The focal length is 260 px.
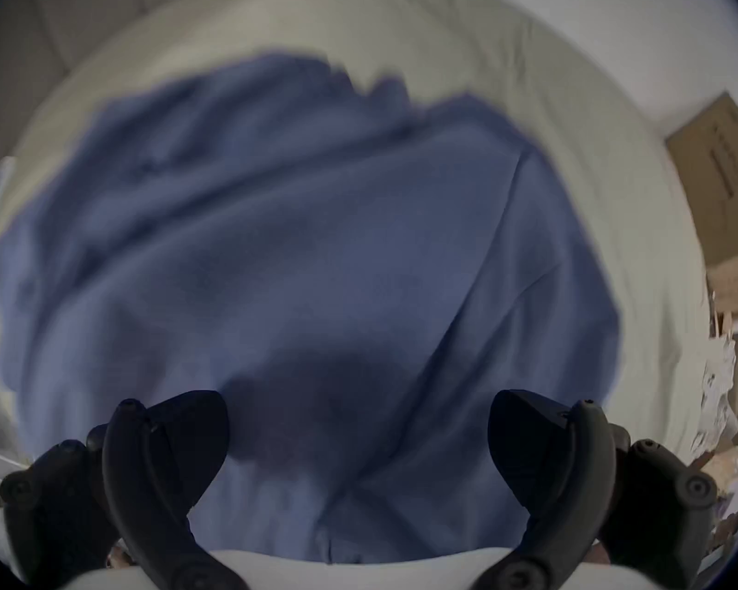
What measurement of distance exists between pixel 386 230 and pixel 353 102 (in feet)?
0.333

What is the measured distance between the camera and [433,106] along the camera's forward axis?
16.0 centimetres

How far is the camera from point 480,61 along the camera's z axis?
19.1cm

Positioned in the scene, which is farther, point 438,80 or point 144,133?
point 438,80

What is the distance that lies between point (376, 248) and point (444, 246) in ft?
0.126

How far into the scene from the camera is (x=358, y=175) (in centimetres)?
13.7

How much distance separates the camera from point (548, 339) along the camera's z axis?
0.453 ft

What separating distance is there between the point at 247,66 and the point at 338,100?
0.303 ft

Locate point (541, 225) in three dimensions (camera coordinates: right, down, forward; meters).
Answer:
(0.121, -0.046, 0.154)

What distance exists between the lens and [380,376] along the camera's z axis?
0.118 meters

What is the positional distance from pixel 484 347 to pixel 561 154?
8.01 inches

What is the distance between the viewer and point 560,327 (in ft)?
0.463

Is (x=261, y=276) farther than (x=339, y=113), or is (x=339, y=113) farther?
(x=339, y=113)

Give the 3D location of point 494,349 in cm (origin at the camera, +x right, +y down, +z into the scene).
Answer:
(6.8, 3.0, 13.1)

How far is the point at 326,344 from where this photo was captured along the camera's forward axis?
0.116 meters

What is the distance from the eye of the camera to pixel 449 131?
157mm

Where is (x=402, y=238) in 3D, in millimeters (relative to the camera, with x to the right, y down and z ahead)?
(18, -29, 134)

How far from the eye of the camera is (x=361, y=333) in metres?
0.119

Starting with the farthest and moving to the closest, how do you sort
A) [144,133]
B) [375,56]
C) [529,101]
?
[529,101]
[375,56]
[144,133]

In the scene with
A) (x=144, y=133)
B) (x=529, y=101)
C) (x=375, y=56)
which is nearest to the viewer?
(x=144, y=133)

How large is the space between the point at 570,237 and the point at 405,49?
8.76 inches

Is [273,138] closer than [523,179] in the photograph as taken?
Yes

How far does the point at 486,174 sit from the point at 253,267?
0.157 meters
